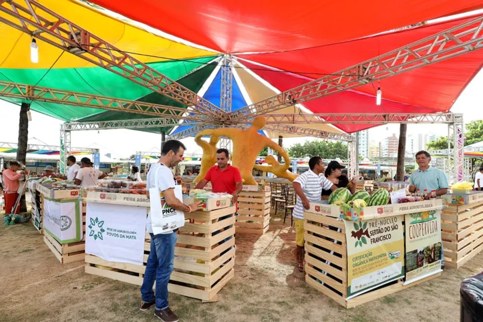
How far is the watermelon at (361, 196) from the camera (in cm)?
333.8
